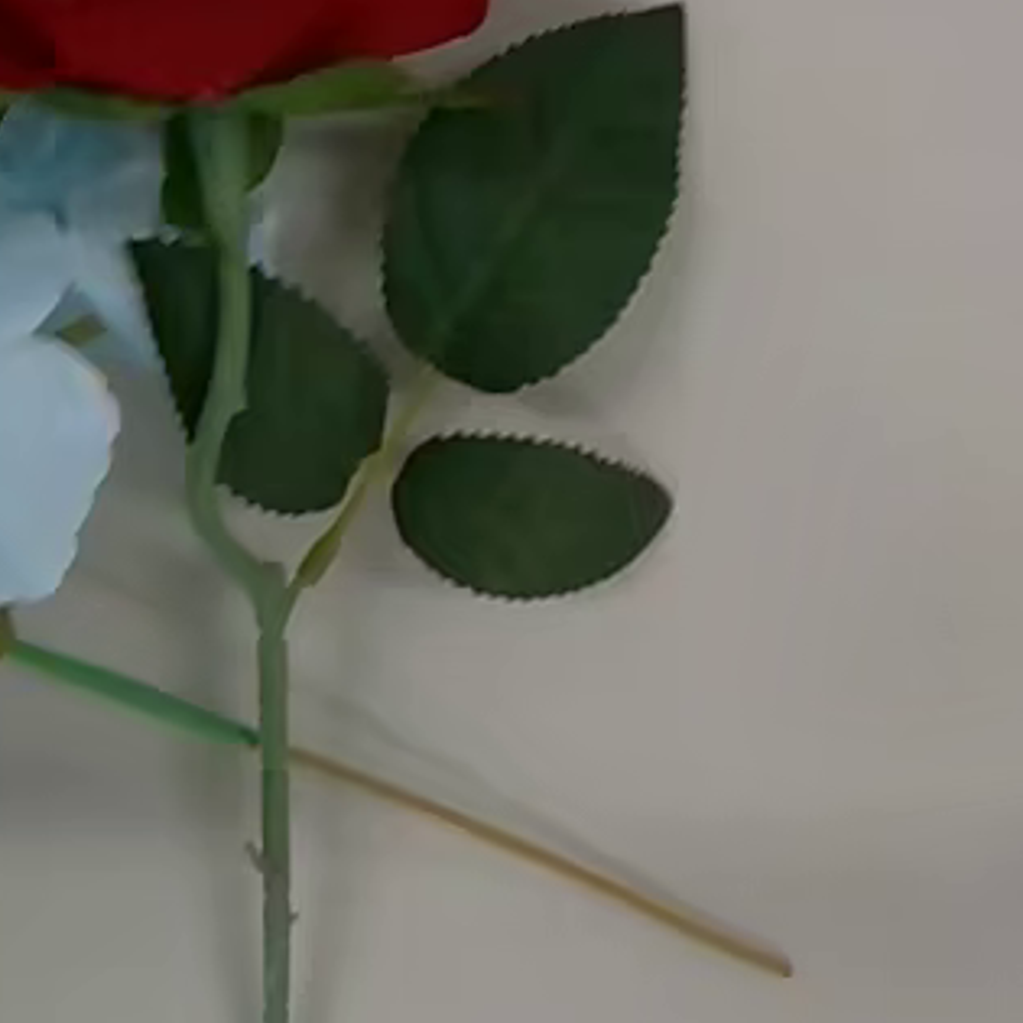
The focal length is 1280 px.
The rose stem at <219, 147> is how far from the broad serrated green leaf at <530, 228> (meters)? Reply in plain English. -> The rose stem at <219, 147> lies at a distance from the broad serrated green leaf at <530, 228> of about 0.049 m.
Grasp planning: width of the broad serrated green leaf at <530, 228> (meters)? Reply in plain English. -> A grasp on the broad serrated green leaf at <530, 228> requires a jaw opening of about 0.045 m.
